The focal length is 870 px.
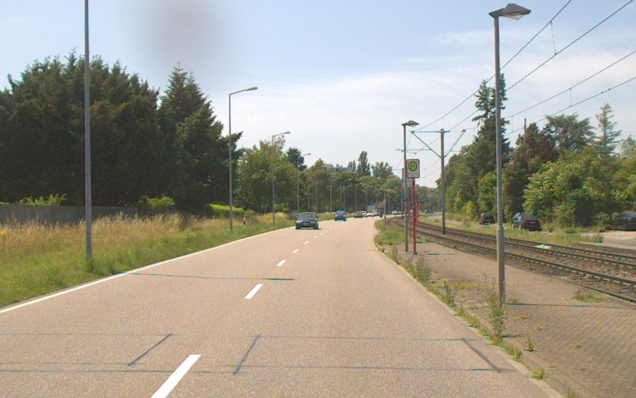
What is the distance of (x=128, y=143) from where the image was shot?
185ft

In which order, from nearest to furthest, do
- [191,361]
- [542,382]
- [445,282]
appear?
[542,382], [191,361], [445,282]

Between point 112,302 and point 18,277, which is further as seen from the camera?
point 18,277

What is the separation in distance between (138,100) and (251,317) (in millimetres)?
47442

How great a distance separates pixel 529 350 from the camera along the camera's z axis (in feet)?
31.0

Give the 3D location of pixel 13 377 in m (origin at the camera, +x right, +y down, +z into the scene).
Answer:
(-2.85, 1.59, 8.18)

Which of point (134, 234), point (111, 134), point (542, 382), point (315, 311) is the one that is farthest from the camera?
point (111, 134)

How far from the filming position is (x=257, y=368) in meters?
8.63

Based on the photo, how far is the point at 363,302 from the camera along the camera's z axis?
1506 centimetres

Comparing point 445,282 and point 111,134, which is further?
point 111,134

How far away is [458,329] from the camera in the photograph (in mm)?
11665

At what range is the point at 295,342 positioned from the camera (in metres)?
10.4

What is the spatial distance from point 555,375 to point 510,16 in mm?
7286

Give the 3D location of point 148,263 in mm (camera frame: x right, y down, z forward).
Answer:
(-4877, 1776, 25097)

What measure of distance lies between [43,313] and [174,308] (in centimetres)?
197

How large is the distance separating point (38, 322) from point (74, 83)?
45.1 meters

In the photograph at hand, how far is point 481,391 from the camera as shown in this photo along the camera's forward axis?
768 centimetres

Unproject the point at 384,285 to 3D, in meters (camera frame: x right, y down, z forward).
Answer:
(1.41, 1.76, 18.44)

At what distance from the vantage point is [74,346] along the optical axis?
995 cm

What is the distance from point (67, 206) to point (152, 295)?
42998 mm

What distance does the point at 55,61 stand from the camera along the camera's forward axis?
185ft

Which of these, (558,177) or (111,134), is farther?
(558,177)

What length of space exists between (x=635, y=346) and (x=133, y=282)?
1228 cm
